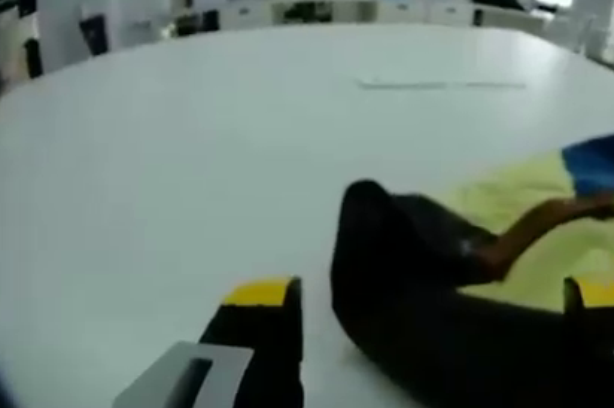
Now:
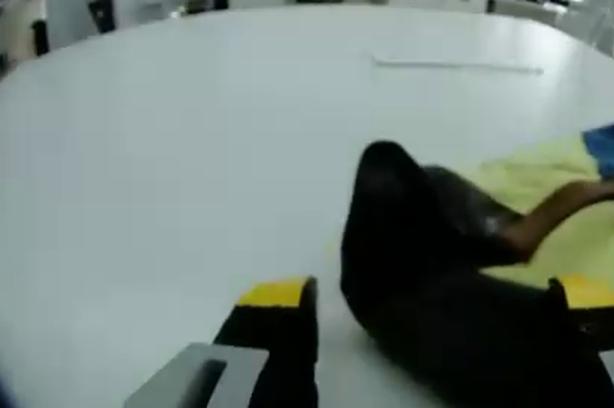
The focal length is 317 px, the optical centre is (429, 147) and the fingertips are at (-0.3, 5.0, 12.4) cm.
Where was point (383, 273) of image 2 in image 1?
[366, 296]
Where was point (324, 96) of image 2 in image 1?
[312, 121]
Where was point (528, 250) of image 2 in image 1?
[502, 269]
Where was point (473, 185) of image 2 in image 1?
[448, 209]
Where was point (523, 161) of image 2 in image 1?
[500, 182]
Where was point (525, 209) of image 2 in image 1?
[499, 229]
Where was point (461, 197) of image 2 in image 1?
[435, 222]
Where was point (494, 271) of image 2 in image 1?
[470, 290]
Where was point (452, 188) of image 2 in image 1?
[427, 214]
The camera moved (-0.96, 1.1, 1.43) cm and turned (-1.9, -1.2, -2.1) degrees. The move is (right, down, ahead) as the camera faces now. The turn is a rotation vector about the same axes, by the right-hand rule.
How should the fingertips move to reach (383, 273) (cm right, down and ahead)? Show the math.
Match in image 1: (366, 296)
Lens distortion: too large to triangulate
Depth by eye ≈ 11.7 cm
Right of the camera ≈ -1.8 cm
Down from the camera ≈ 5.0 cm
Offset = (right, down, depth) - fingertips = (-1.8, 5.0, 11.7) - (-0.3, 5.0, 12.4) = (-1.5, 0.0, -0.7) cm
Between the fingers? yes
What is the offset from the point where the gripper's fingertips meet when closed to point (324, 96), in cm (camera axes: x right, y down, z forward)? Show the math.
Match in image 1: (312, 121)
Lens distortion: too large to triangulate
Depth by eye ≈ 32.7 cm
Right of the camera ≈ -11.5 cm
Down from the camera ≈ -5.6 cm
Offset = (right, down, depth) - fingertips = (-11.5, -5.6, 32.7) - (-0.3, 5.0, 12.4) = (-11.2, -10.6, 20.3) cm
Between the fingers? no
